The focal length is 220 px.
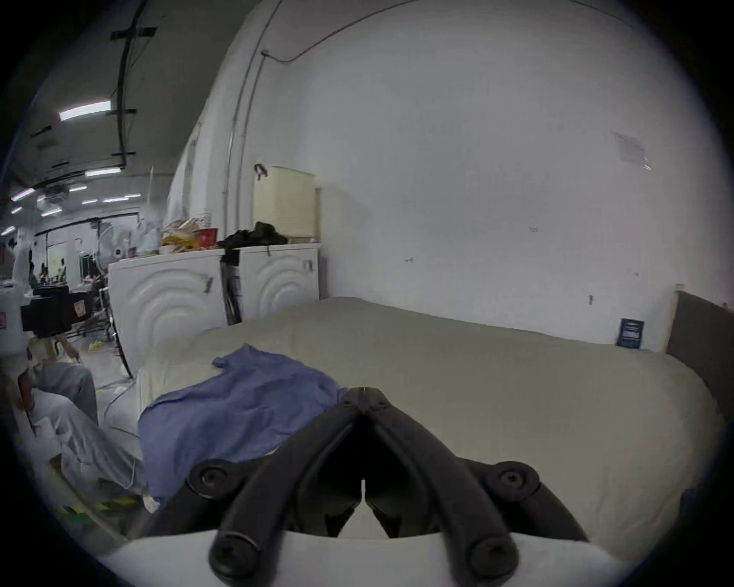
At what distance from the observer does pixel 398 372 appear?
1.819 feet

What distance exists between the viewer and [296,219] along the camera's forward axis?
4.271 ft

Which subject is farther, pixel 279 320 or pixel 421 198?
pixel 421 198

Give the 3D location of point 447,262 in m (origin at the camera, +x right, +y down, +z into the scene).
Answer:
(0.413, -0.160, 1.059)

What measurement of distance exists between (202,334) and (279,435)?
660mm

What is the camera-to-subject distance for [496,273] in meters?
0.922

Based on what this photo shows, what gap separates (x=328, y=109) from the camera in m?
1.308

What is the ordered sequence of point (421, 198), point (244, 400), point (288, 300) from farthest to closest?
1. point (288, 300)
2. point (421, 198)
3. point (244, 400)

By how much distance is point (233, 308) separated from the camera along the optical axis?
101.0 centimetres

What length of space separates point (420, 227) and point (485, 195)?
0.384m

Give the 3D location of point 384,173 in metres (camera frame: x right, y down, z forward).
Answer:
(0.102, -0.717, 1.167)

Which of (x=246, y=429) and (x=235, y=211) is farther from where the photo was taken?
(x=235, y=211)

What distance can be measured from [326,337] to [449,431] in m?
0.543

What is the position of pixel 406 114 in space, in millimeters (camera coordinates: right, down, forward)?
(232, -1071, 998)

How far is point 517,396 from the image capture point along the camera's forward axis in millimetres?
408

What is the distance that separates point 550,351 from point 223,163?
8.306ft

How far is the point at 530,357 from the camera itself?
58.4 cm

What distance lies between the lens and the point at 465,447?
0.294 metres

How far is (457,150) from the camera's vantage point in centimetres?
90.0

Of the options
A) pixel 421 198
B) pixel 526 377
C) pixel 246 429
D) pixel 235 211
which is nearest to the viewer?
pixel 246 429

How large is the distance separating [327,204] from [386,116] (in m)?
0.742

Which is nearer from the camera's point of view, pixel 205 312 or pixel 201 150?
pixel 205 312

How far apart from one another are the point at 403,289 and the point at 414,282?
0.084m
